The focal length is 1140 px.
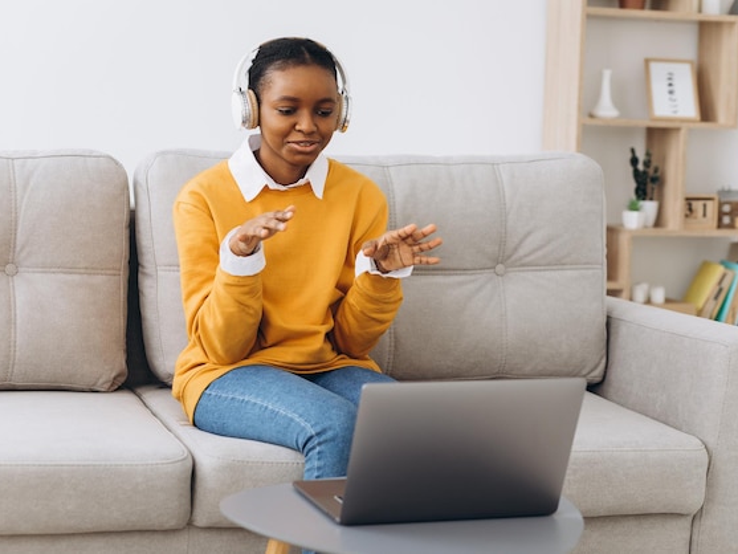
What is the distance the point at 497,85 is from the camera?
3.77 m

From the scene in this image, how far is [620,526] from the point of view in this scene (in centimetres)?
200

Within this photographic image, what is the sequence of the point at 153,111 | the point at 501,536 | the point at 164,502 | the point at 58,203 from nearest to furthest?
the point at 501,536
the point at 164,502
the point at 58,203
the point at 153,111

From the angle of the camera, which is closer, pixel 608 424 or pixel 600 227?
pixel 608 424

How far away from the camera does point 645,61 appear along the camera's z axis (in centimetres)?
383

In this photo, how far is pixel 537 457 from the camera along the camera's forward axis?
1.33 meters

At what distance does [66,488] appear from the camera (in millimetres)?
1719

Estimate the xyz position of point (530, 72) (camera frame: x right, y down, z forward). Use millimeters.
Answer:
(538, -682, 3794)

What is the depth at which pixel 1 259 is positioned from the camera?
218cm

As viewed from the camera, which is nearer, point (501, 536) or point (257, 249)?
point (501, 536)

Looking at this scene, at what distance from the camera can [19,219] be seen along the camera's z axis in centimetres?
219

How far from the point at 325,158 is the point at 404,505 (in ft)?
3.15

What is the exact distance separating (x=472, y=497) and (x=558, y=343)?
1.10 meters

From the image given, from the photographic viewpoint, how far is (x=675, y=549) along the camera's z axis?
2038 mm

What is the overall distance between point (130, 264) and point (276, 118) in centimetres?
55

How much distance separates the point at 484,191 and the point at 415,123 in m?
1.35

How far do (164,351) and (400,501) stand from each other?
1025 millimetres

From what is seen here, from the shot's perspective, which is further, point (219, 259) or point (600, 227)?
point (600, 227)

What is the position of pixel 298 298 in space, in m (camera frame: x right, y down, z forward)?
(-0.13, 0.04, 2.03)

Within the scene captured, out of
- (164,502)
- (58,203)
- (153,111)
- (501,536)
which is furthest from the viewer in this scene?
(153,111)

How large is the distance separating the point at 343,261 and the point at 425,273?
12.2 inches

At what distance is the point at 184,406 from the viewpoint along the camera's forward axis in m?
2.00

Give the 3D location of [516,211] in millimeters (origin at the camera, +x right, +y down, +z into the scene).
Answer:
(309, -138, 2393)
